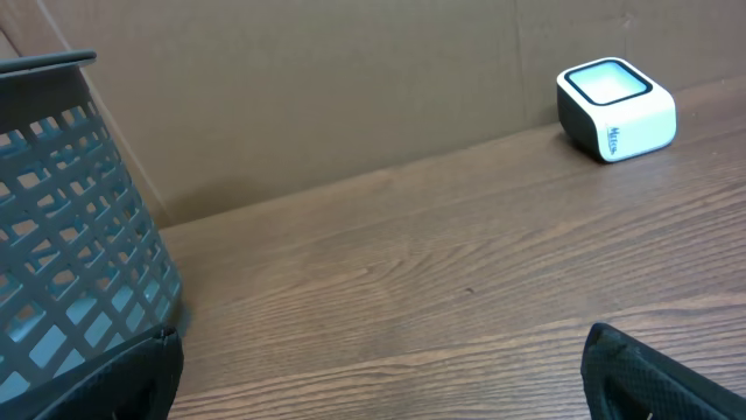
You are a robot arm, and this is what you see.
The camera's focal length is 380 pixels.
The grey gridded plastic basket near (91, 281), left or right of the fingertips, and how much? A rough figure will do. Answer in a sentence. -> To be in line with the grey gridded plastic basket, the fingertips should slide 211mm to the left.
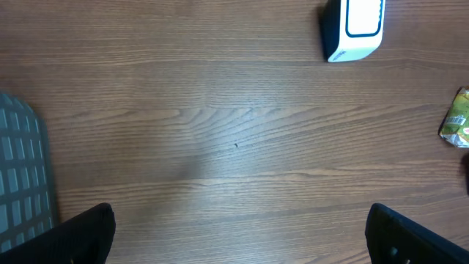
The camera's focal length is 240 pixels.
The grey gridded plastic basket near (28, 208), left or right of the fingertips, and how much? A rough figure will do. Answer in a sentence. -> To be in line with the grey gridded plastic basket, the fingertips should slide 248mm to the left.
